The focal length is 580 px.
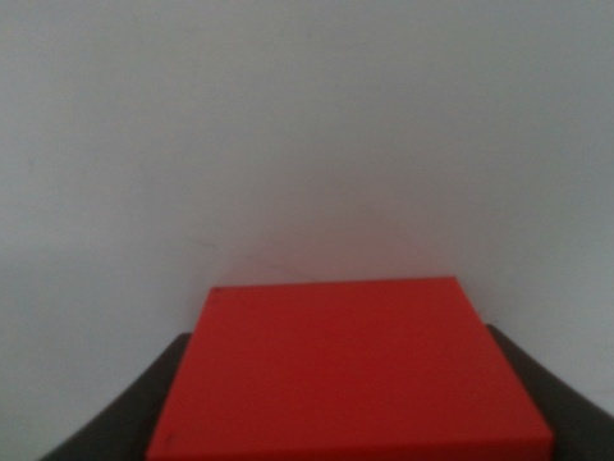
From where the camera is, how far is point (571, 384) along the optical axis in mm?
129

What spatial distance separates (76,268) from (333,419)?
0.067 metres

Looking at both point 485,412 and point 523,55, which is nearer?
point 485,412

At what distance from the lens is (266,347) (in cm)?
9.6

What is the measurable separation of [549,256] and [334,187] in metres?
0.047

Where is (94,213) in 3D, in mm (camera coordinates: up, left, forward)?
(3, 41, 115)

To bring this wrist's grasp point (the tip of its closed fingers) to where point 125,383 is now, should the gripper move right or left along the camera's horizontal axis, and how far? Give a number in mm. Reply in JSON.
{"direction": "left", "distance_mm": 48}

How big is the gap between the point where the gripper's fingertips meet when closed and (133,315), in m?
0.046

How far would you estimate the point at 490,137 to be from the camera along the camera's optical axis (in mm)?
111

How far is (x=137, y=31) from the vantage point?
0.105m

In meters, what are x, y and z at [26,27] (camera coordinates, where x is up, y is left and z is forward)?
(0.036, 0.049, 0.104)

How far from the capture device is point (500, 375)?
0.092 metres

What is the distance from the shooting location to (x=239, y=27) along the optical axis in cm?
10.4

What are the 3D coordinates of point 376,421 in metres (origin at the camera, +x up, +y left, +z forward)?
(-0.026, -0.009, 0.077)

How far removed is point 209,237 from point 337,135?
0.033 meters

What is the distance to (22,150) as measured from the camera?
0.111m

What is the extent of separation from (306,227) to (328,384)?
0.039 m

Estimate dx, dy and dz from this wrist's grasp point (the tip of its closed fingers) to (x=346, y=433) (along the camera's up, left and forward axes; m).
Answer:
(0.003, 0.004, -0.043)

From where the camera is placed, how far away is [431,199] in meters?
0.114

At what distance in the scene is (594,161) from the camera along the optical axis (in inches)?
4.42

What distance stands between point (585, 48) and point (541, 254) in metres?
0.041

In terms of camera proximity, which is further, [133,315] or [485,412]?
[133,315]
